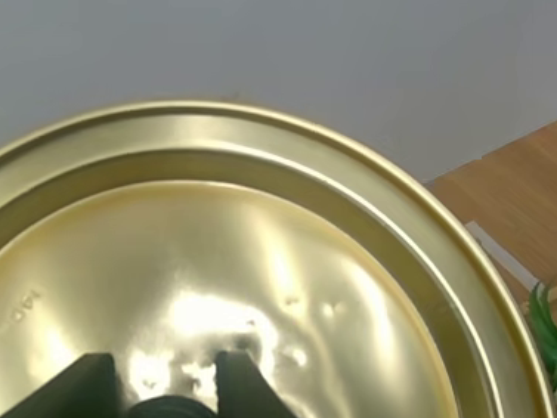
- In three-dimensional space, how far apart are point (115,141) and point (68,158) (centimeters)? Digits only.
= 1.3
- distance camera the lid at (191,299)
Measure in centimeters. Digits only.
= 14.5
- Give the 3D distance separating point (225,53) and the lid at (191,299). Measure in centimeters. Digits only.
= 23.6
- Where along the depth axis is point (68,27), counting from the camera (centimeters)? Digits only.
= 29.8
- Checking: how far is point (68,158) from my camera right now (centimeters)? Digits only.
= 14.7
- Which one is more distant from the lens: point (225,53) or point (115,141)?
= point (225,53)
